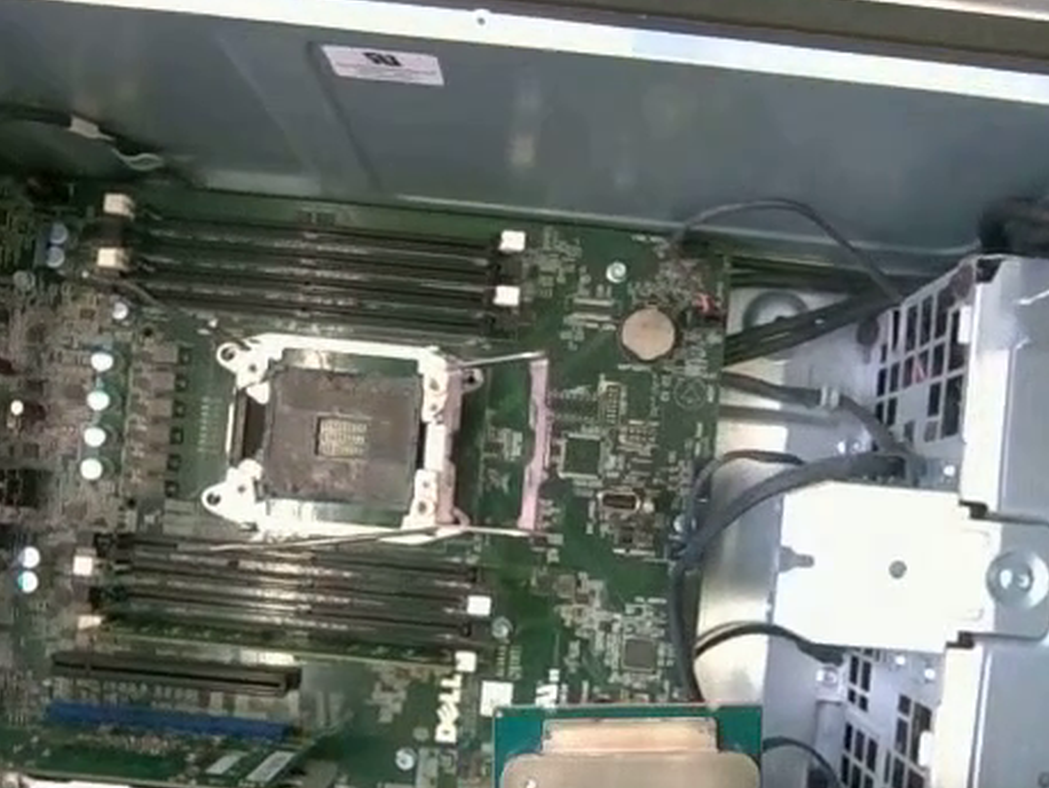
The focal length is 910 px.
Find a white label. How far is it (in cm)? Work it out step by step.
Location: (360, 62)
Opposite edges: (329, 60), (441, 71)
Size in the image = sqrt((441 - 329)**2 + (71 - 60)**2) = 113 px
Real size ~ 3.0 cm
Depth = focal length * real size / size in the image = 910 * 3.0 / 113 = 24.2 cm
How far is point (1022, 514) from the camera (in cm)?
27.4
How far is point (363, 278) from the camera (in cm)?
35.3
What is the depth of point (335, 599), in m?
0.35
